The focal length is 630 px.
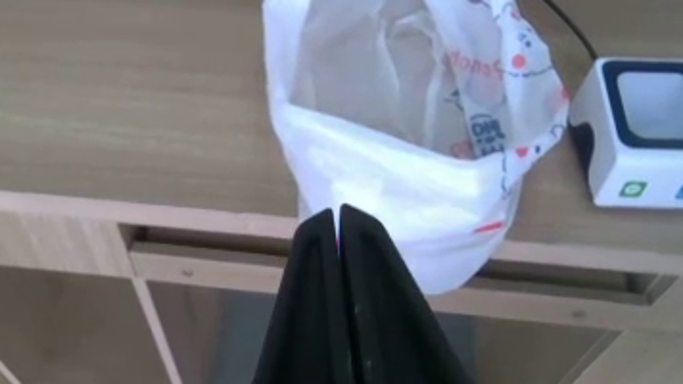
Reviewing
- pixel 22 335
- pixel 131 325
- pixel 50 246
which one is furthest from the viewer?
pixel 131 325

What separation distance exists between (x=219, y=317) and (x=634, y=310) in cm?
73.3

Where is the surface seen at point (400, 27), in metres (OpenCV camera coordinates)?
(0.055, -0.163, 0.665)

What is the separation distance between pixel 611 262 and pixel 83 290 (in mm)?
910

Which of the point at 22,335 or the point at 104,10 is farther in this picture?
the point at 22,335

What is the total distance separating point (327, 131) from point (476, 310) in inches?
11.11

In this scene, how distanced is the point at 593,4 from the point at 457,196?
0.410 metres

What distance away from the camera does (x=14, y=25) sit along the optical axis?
0.647 meters

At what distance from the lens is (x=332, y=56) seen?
62.7 centimetres

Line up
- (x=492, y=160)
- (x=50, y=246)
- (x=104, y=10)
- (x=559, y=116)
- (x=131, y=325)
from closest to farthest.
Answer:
(x=492, y=160) < (x=559, y=116) < (x=50, y=246) < (x=104, y=10) < (x=131, y=325)

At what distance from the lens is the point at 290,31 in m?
0.593

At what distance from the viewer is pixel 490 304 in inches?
25.09

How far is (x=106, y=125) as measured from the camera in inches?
22.41

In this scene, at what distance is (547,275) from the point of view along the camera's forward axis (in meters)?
0.639

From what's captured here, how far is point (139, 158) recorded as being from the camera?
549 millimetres

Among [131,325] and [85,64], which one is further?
[131,325]

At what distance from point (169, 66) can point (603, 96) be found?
15.45 inches

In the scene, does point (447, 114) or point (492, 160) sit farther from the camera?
point (447, 114)

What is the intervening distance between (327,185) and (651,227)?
0.280 metres

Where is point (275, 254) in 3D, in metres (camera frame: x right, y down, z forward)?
(-0.067, 0.062, 0.623)

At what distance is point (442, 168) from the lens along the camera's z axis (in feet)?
1.445

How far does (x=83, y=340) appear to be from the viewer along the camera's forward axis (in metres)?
1.056

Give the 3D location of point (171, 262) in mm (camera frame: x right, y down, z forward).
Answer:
(-171, 70, 617)
